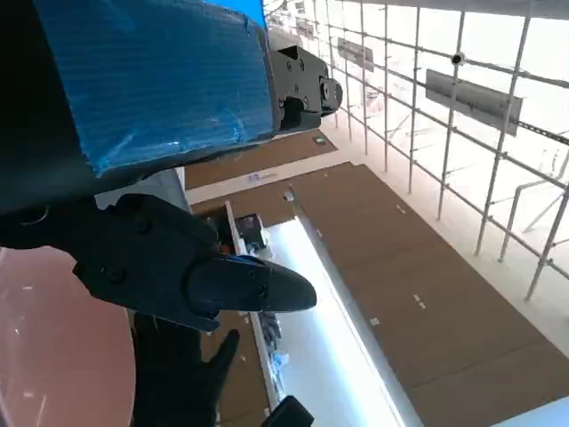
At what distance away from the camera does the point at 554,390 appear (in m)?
1.81

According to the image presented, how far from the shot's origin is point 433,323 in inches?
85.92

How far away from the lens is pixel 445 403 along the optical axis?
1.83 metres

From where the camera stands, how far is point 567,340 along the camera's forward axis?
207.9 centimetres

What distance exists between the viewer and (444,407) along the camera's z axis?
71.32 inches

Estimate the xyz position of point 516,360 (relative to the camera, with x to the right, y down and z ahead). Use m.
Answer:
(1.319, 0.817, 1.947)

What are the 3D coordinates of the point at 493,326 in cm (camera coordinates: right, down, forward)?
(129.3, 68.2, 212.0)

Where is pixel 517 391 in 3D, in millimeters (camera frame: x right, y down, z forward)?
(1241, 931, 1826)

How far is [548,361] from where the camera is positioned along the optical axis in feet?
6.33

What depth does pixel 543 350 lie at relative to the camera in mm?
1975

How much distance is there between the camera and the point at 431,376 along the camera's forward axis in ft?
6.37

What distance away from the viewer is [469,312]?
2213 mm
